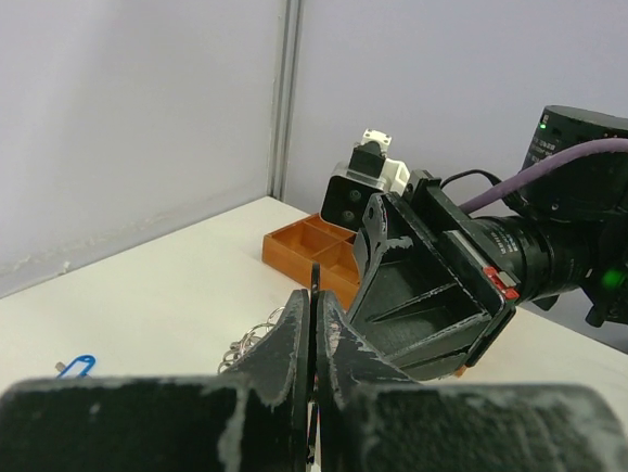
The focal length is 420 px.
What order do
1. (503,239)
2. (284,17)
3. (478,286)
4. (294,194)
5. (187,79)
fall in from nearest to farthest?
1. (478,286)
2. (503,239)
3. (187,79)
4. (284,17)
5. (294,194)

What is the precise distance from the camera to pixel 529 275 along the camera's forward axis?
234mm

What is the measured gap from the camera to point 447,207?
23.0 cm

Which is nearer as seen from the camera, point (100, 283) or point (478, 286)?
point (478, 286)

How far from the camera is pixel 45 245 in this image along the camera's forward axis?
1.935 feet

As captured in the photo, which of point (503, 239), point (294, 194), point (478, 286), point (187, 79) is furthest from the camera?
point (294, 194)

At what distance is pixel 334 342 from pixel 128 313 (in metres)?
0.52

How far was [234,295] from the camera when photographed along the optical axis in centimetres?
60.6

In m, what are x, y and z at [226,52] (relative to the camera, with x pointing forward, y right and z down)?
(0.725, -0.149, -0.311)

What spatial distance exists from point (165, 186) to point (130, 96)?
162mm

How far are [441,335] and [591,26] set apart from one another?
0.60m

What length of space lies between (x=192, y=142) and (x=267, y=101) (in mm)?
196

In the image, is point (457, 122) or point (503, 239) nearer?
point (503, 239)

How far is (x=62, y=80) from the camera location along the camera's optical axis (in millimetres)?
532

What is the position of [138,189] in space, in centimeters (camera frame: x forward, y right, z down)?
(68.3, -28.2, -7.5)

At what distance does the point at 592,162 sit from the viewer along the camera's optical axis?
8.81 inches

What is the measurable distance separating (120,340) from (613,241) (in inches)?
19.55

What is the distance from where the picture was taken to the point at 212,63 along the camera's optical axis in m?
0.71

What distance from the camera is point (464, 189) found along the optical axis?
2.399 feet

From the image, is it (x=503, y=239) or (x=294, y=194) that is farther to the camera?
(x=294, y=194)

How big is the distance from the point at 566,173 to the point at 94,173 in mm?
596

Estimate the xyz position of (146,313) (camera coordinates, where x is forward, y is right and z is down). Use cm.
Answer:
(55.1, -21.7, 10.0)

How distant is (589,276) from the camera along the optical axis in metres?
0.26
